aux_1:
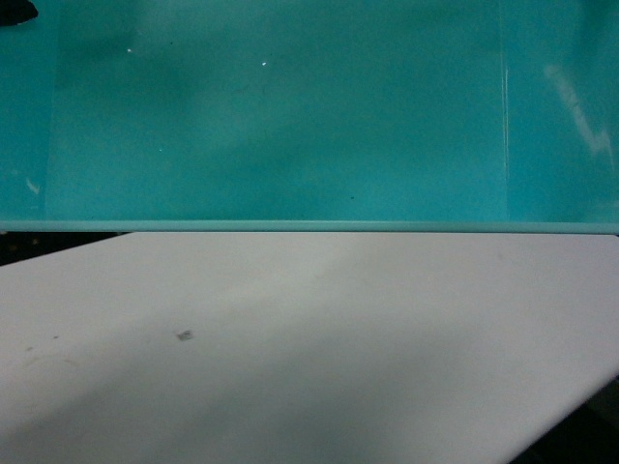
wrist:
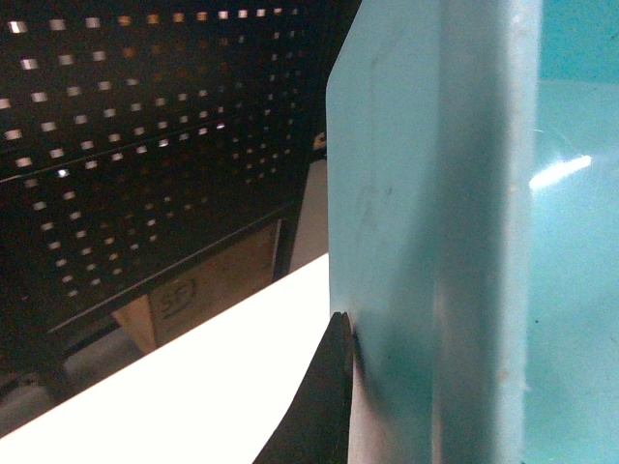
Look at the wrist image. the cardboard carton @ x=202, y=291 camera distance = 105.0 cm
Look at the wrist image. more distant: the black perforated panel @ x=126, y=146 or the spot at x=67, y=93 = the black perforated panel @ x=126, y=146
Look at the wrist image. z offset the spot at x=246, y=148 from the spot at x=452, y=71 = 68.5 cm
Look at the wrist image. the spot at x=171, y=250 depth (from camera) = 72.2 cm
